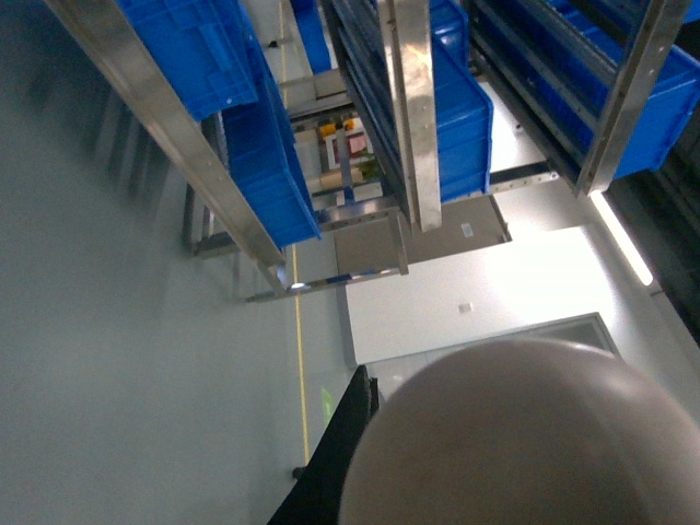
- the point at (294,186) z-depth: 1.316 m
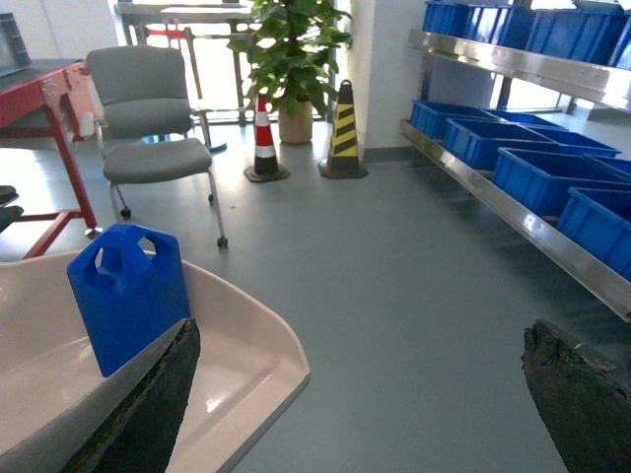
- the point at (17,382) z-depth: 0.239 m
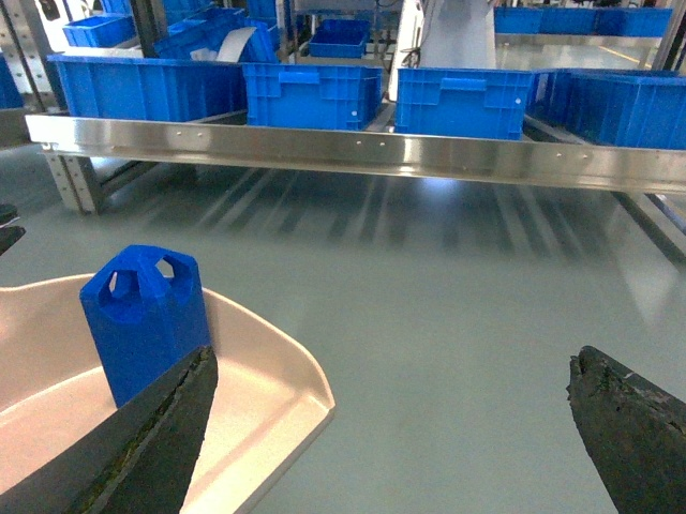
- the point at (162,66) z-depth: 1.091 m
